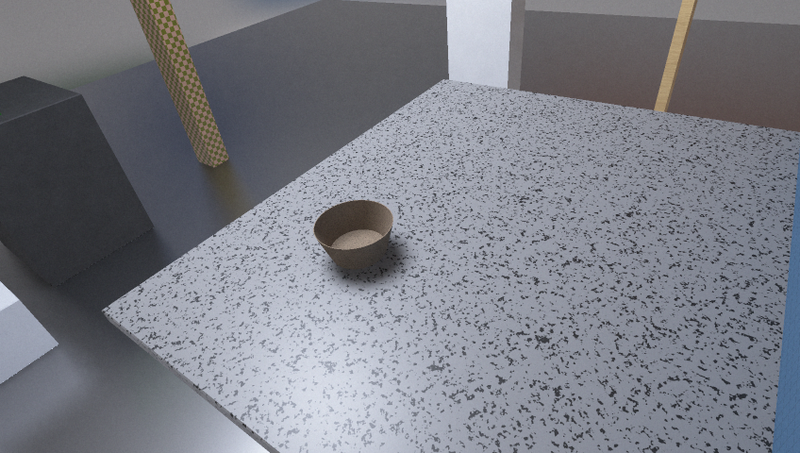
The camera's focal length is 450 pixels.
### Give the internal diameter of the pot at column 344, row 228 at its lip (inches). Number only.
5.3

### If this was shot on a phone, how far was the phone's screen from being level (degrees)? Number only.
52

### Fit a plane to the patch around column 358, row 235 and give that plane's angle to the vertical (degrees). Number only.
89

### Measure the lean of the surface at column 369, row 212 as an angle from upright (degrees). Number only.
17

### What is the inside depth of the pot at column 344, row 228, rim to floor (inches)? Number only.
2.2

